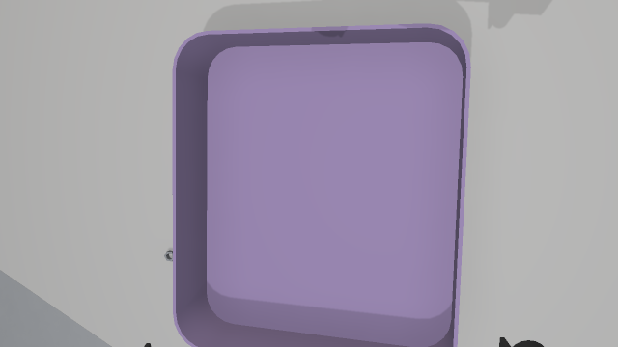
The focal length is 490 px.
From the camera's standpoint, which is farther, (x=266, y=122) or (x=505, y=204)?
(x=266, y=122)

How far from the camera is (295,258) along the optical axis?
0.440 meters

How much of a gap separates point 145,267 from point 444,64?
0.337 m

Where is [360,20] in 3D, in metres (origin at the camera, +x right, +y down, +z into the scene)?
(0.043, -0.128, 0.413)

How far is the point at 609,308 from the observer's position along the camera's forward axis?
381 mm

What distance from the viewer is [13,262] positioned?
0.525 meters

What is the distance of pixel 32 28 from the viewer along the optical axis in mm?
497

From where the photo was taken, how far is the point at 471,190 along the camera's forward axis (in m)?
0.401

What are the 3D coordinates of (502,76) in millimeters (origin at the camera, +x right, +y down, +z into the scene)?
(153, -77, 388)

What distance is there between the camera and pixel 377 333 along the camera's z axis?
1.400ft

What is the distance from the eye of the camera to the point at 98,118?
0.485m

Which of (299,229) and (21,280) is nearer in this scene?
(299,229)

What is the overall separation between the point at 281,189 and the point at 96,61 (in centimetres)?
22.5

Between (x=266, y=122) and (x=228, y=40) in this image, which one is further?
(x=266, y=122)

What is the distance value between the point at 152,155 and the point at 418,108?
25.3 cm

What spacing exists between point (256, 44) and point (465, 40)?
174 mm

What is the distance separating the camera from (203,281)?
45.8cm
